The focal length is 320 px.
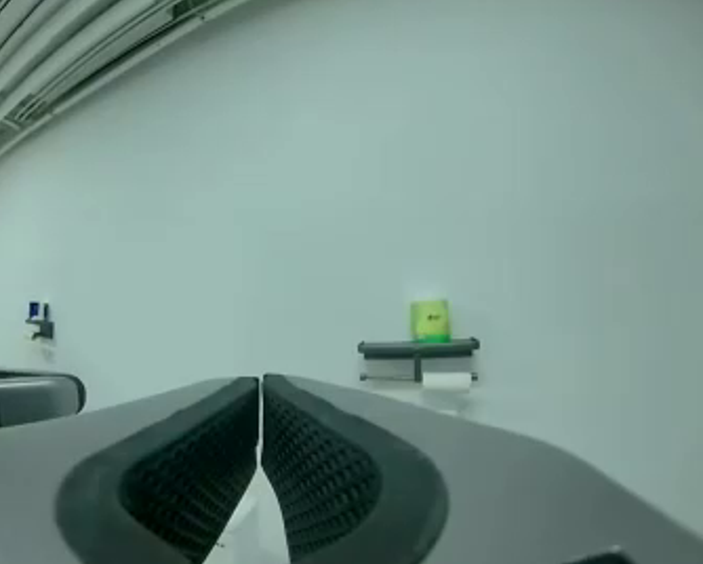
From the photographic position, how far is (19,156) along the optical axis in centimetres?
153.2

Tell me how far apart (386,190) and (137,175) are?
43.97 inches

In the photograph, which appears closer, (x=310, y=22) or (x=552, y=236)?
(x=552, y=236)

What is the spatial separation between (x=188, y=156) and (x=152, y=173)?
0.702 ft

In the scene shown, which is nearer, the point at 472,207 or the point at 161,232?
the point at 472,207

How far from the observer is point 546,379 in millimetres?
830

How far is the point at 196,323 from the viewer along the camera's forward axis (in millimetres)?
1055

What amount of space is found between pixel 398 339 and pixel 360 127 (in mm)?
667

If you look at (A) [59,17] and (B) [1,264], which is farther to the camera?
(B) [1,264]

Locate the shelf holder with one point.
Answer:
[417, 352]

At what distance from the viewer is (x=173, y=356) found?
1.07 meters

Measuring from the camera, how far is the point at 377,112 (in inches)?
37.86

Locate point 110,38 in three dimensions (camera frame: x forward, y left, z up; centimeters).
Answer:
(108.3, 127.1, 132.2)

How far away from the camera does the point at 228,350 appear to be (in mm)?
1022

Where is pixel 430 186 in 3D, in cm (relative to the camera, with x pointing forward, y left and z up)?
(92.0, -23.8, 27.1)

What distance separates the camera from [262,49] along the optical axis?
1079 mm

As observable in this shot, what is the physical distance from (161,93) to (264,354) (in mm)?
1336

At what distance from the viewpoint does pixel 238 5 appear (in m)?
1.14
